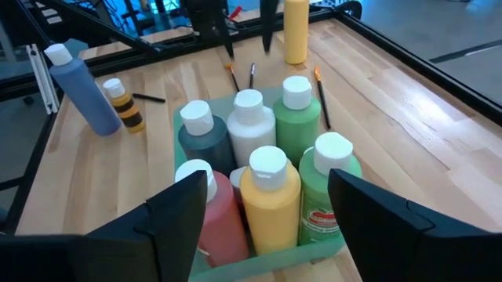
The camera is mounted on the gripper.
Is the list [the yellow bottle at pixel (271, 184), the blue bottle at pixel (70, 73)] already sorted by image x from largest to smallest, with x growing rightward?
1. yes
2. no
1
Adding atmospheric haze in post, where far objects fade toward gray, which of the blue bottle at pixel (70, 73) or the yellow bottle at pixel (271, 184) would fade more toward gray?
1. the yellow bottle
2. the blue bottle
2
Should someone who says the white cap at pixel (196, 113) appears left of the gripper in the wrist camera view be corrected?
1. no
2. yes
1
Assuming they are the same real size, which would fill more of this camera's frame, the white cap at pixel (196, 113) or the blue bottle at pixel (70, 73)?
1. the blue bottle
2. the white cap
2
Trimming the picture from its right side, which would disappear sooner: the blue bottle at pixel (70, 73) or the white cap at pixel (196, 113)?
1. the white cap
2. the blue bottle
1
